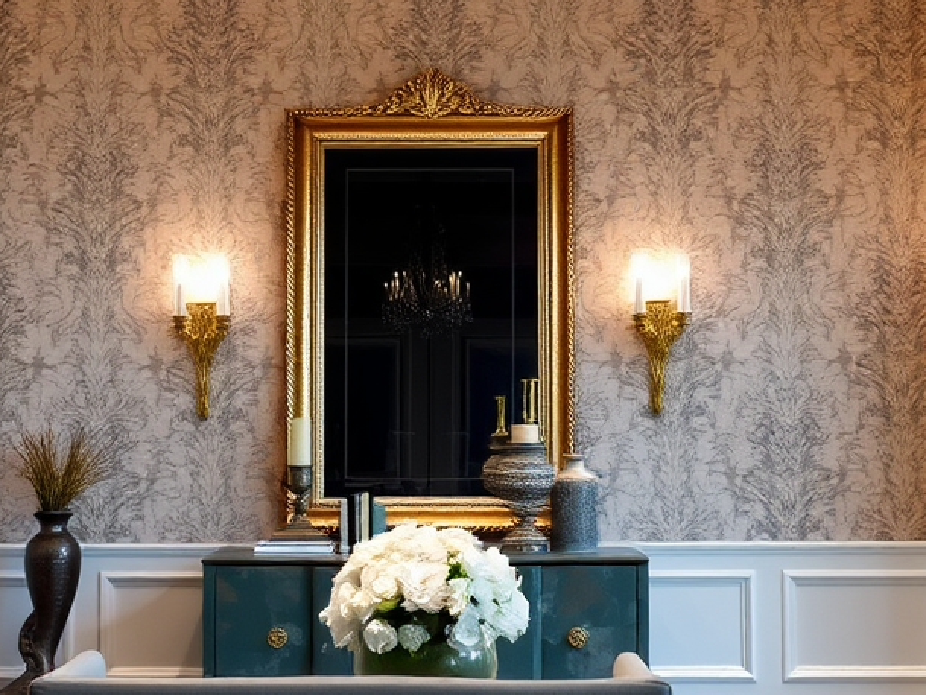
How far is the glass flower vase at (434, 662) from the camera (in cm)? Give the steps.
Edge pixels: (356, 657), (497, 661)
Physical size ≈ 29.7 cm
Apparent size = √((497 − 356)² + (661 − 657)²) = 141 px
Focal length ≈ 2070 px
Depth = focal length × physical size ÷ apparent size = 2070 × 29.7 ÷ 141 = 436.0 cm
